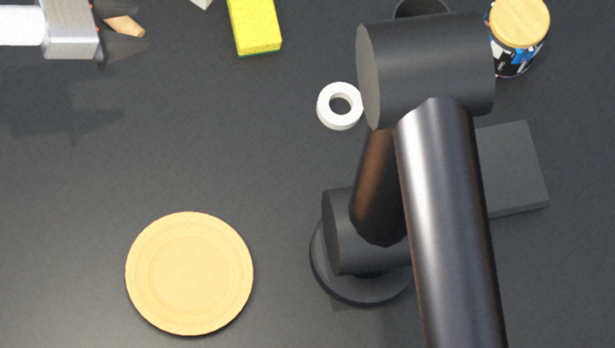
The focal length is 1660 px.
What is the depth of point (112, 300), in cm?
203.4
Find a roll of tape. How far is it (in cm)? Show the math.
Position in the image: (333, 117)
Opposite edges: (329, 127), (350, 85)
Apparent size = √((350 − 329)² + (127 − 85)²) = 47 px
Actual size ≈ 6.2 cm
Distance = focal length × actual size / apparent size = 1660 × 6.2 / 47 = 219.0 cm
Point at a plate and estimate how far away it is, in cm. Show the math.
Position in the image: (188, 273)
Opposite edges: (125, 269), (251, 277)
Apparent size = √((251 − 125)² + (277 − 269)²) = 126 px
Actual size ≈ 15.4 cm
Distance = focal length × actual size / apparent size = 1660 × 15.4 / 126 = 202.9 cm
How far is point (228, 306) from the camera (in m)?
2.032
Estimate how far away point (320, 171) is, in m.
2.113
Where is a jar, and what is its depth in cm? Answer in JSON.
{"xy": [516, 33], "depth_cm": 207.6}
